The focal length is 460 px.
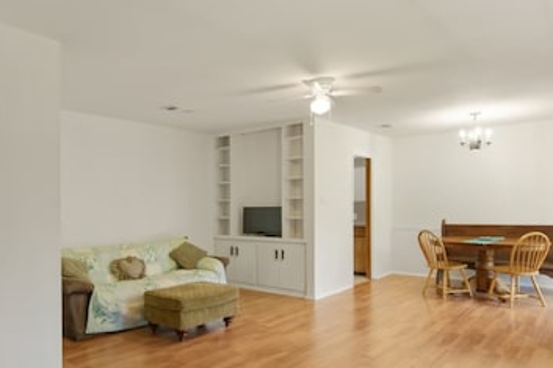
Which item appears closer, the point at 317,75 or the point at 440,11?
the point at 440,11

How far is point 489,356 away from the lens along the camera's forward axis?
4021 millimetres

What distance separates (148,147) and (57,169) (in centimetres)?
349

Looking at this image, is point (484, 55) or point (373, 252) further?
point (373, 252)

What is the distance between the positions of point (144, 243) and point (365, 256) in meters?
3.98

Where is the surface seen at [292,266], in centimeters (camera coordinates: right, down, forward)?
(19, 119, 653)

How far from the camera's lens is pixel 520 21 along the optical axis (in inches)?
132

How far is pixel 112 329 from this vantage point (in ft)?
14.3

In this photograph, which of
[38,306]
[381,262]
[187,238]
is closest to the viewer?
[38,306]

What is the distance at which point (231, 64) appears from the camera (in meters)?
3.95

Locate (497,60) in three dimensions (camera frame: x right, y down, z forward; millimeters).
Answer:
(1756, -981, 4193)

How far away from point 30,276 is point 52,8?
1677 millimetres

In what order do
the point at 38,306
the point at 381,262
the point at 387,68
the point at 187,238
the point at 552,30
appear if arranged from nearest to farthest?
1. the point at 38,306
2. the point at 552,30
3. the point at 387,68
4. the point at 187,238
5. the point at 381,262

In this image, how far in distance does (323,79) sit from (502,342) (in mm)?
2917

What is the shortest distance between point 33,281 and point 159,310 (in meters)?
1.66

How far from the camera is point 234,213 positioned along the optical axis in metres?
7.31

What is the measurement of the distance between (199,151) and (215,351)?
4105 millimetres

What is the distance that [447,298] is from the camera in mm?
6387

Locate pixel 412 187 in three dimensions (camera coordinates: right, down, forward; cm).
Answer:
(229, 10, 842)

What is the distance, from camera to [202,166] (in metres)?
7.43

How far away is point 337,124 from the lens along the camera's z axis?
703cm

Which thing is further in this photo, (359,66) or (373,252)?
(373,252)

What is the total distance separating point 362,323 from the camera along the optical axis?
4.98m
